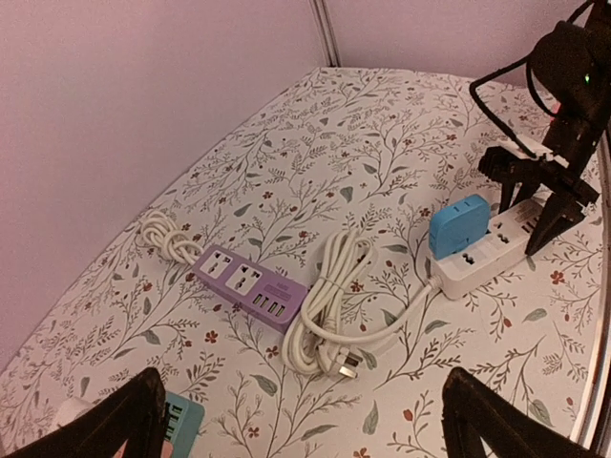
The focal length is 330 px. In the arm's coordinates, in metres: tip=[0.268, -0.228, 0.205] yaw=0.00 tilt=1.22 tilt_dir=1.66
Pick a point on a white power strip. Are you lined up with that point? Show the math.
White power strip: pixel (472, 267)
Spot straight below the gripper: (360, 445)
Offset right in the image ≈ 0.127 m
Offset up in the image ≈ 0.143 m
Image right, in the arm's axes = (cos(yaw), sin(yaw)) = (cos(0.00), sin(0.00)) = (1.000, 0.000)
Image up, in the arm's axes = (-sin(yaw), cos(yaw)) = (0.000, 1.000)
Move = offset right · image right + offset up · image up = 0.127 · (1.000, 0.000) + 0.143 · (0.000, 1.000) = (0.127, 0.143) m
Target = tip + move = (0.268, -0.228) + (0.127, 0.143) = (0.395, -0.085) m
Distance to move = √(0.127² + 0.143²) = 0.191 m
Lined up (within 0.02 m)? 0.191 ≥ 0.02, so no
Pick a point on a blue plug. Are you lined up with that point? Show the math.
Blue plug: pixel (459, 224)
Spot straight below the gripper: (360, 445)
Offset right in the image ≈ 0.116 m
Offset up in the image ≈ 0.165 m
Image right, in the arm's axes = (cos(yaw), sin(yaw)) = (cos(0.00), sin(0.00)) = (1.000, 0.000)
Image up, in the arm's axes = (-sin(yaw), cos(yaw)) = (0.000, 1.000)
Move = offset right · image right + offset up · image up = 0.116 · (1.000, 0.000) + 0.165 · (0.000, 1.000) = (0.116, 0.165) m
Target = tip + move = (0.268, -0.228) + (0.116, 0.165) = (0.384, -0.063) m
Distance to move = √(0.116² + 0.165²) = 0.202 m
Lined up (within 0.02 m)? 0.202 ≥ 0.02, so no
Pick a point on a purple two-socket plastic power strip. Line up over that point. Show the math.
Purple two-socket plastic power strip: pixel (270, 296)
Spot straight below the gripper: (360, 445)
Offset right in the image ≈ -0.078 m
Offset up in the image ≈ 0.151 m
Image right, in the arm's axes = (cos(yaw), sin(yaw)) = (cos(0.00), sin(0.00)) = (1.000, 0.000)
Image up, in the arm's axes = (-sin(yaw), cos(yaw)) = (0.000, 1.000)
Move = offset right · image right + offset up · image up = -0.078 · (1.000, 0.000) + 0.151 · (0.000, 1.000) = (-0.078, 0.151) m
Target = tip + move = (0.268, -0.228) + (-0.078, 0.151) = (0.190, -0.077) m
Distance to move = √((-0.078)² + 0.151²) = 0.170 m
Already lined up (within 0.02 m)? 0.170 ≥ 0.02, so no
